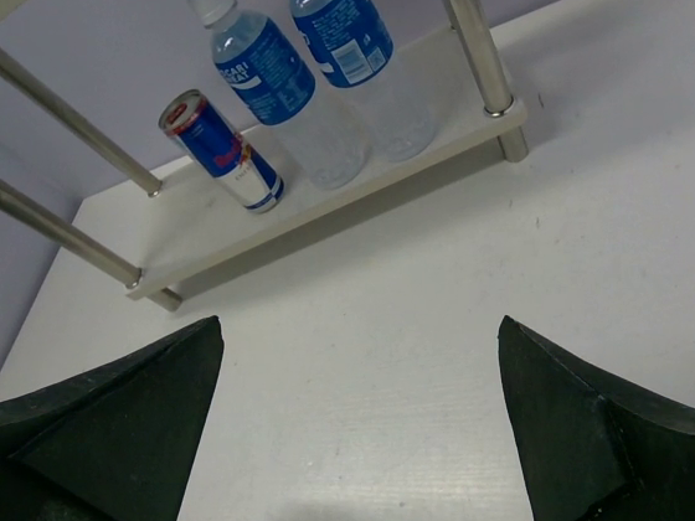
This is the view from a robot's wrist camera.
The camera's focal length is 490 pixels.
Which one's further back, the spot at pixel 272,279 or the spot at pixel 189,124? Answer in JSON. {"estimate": "spot at pixel 272,279"}
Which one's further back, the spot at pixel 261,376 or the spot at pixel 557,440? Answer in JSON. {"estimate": "spot at pixel 261,376"}
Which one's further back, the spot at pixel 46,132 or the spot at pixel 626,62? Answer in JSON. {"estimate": "spot at pixel 46,132"}
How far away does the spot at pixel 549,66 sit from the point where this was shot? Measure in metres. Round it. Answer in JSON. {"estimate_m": 0.54}
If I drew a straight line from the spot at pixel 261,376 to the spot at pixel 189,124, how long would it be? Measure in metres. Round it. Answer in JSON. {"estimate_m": 0.26}
